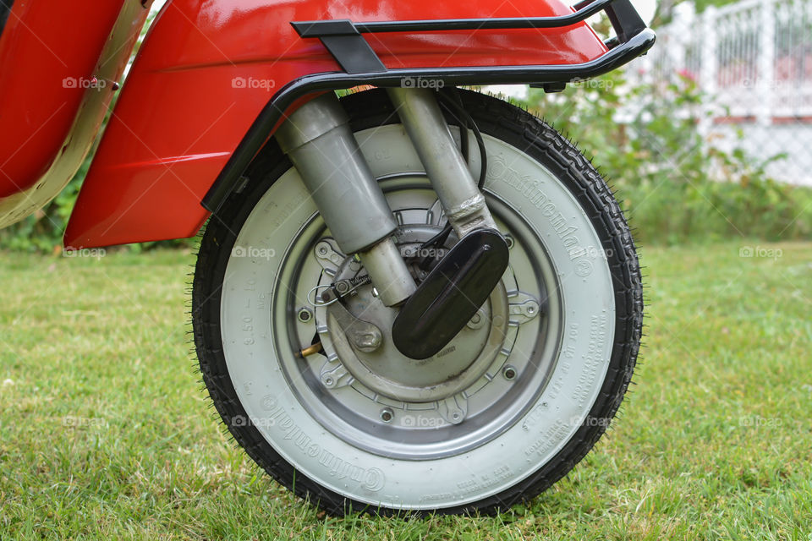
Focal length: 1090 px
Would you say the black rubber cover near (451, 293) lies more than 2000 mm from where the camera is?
no
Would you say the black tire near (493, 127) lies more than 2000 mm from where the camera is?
no
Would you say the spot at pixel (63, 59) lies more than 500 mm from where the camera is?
yes
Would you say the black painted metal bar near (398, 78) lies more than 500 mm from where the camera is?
yes
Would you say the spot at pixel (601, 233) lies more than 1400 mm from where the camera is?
no
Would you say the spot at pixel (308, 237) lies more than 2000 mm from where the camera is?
no
